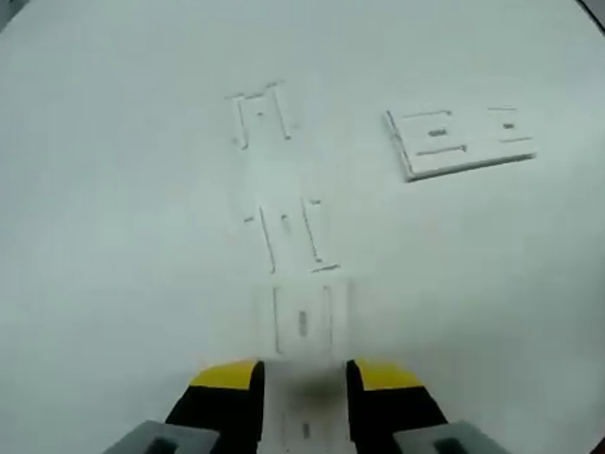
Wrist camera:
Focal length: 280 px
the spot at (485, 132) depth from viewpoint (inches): 6
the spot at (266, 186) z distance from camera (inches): 7
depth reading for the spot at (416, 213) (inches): 6
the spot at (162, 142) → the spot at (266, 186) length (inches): 3
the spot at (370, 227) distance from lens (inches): 6
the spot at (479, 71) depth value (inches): 7
